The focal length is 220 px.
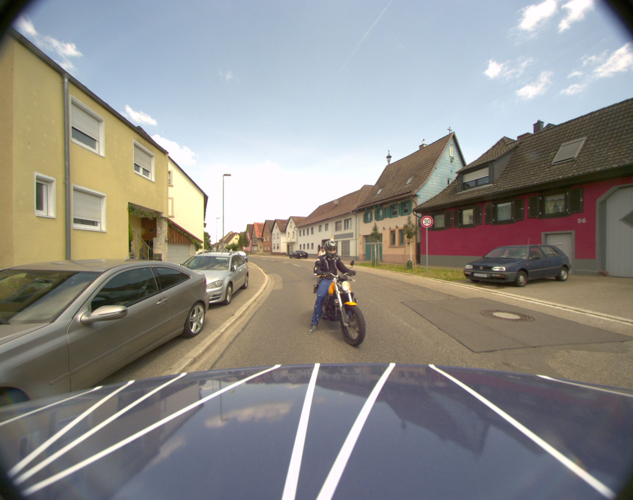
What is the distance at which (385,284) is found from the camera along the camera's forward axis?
9878 mm

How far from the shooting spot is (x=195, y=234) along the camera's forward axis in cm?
2175

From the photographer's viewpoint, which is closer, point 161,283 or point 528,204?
point 161,283

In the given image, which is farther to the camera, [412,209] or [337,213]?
[337,213]

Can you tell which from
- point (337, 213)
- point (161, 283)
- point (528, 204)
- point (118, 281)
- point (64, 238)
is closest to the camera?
point (118, 281)

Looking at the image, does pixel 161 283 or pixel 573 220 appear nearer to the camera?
pixel 161 283

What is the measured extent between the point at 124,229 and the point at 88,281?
851 centimetres

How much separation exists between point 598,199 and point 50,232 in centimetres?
1986

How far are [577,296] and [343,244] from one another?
77.7 ft

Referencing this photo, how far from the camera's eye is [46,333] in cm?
203

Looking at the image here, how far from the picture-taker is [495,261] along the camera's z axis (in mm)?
8589

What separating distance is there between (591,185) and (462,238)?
603cm

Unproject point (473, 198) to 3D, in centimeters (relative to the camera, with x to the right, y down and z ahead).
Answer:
(945, -328, 1350)

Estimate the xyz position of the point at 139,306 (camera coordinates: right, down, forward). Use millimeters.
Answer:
(-2442, 737, 3049)

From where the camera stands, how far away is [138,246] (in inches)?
472

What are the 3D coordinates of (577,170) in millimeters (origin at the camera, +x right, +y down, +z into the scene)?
(11553, -3640, 9892)

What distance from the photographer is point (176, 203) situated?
2090 centimetres

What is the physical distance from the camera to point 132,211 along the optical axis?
9714 mm

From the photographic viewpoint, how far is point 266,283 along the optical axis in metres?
11.5

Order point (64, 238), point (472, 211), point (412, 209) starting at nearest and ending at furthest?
point (64, 238)
point (472, 211)
point (412, 209)

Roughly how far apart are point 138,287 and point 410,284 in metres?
9.12

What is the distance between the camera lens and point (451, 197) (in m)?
15.6

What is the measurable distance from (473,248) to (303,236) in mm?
31943
